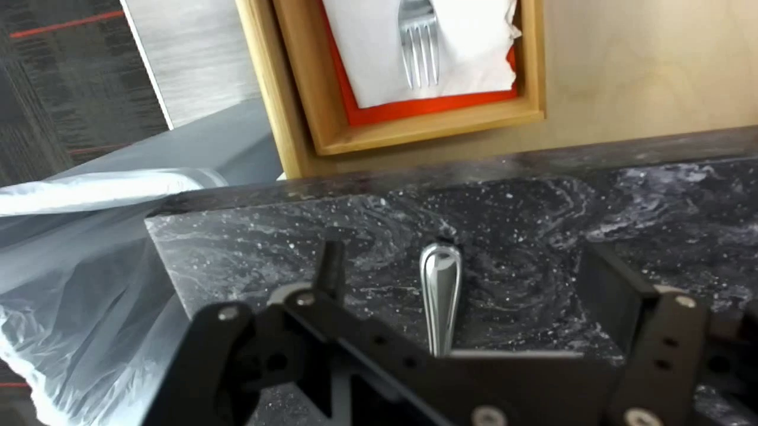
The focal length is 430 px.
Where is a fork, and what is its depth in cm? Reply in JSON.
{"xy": [419, 49], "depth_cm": 30.4}
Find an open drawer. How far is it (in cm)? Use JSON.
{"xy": [639, 71], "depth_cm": 30.8}
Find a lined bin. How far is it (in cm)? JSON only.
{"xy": [77, 254], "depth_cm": 64.2}
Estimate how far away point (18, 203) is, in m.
0.46
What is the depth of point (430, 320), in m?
0.23
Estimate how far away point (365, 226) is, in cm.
21.7
